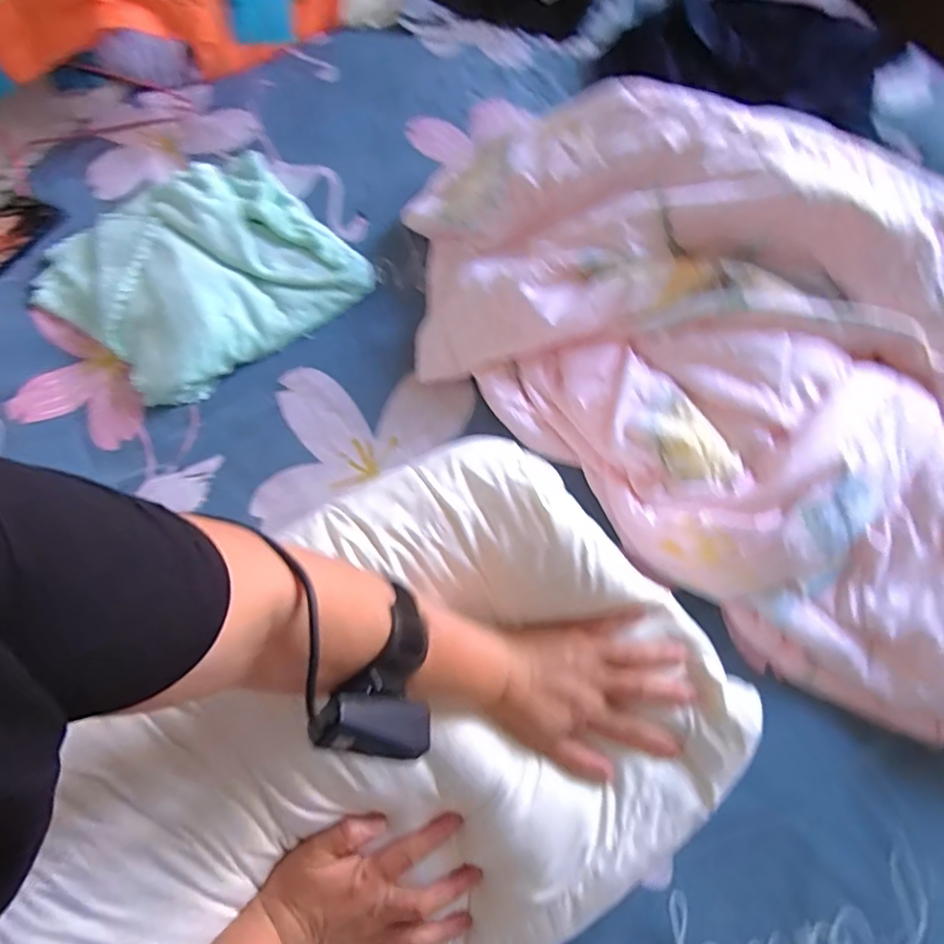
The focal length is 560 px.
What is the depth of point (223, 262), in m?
0.682
